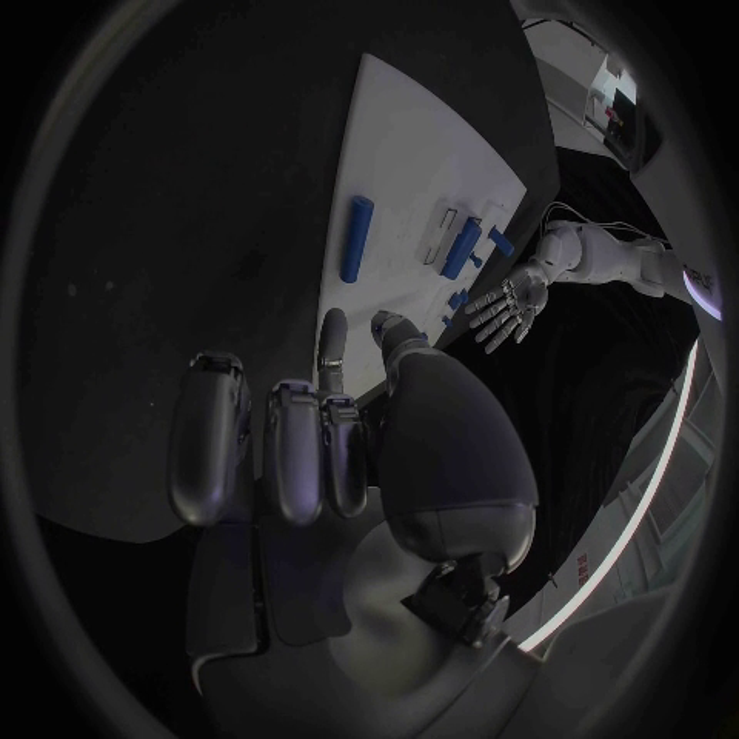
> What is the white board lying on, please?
A dark tabletop
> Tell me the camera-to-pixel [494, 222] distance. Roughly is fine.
approx. 265 millimeters
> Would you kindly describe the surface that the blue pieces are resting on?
They are resting on a flat, white or light grey board.
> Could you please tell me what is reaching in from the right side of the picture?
It is a pale robotic arm with an open, metallic-fingered hand.
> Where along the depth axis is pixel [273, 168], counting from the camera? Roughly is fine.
approx. 79 millimeters
